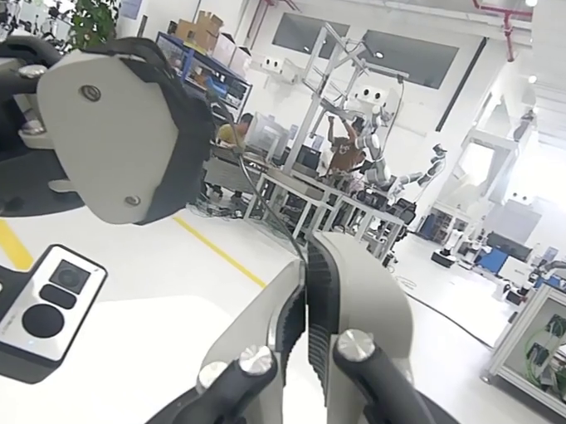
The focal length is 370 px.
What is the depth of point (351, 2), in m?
6.772
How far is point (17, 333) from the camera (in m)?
0.181
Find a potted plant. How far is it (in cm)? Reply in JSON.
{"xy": [93, 25], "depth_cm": 468.5}
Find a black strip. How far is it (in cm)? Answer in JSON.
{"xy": [484, 40], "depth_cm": 628.7}
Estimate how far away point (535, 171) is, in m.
6.377
